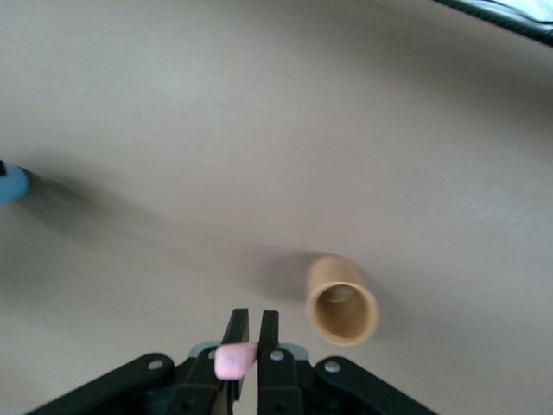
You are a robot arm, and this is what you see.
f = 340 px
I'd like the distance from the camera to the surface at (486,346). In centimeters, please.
52 cm
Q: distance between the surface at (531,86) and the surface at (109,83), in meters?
0.62 m
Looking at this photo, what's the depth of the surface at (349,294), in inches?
20 in
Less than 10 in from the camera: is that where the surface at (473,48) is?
nope
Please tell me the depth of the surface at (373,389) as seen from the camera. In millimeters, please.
99 mm
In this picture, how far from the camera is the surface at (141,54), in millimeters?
503 mm
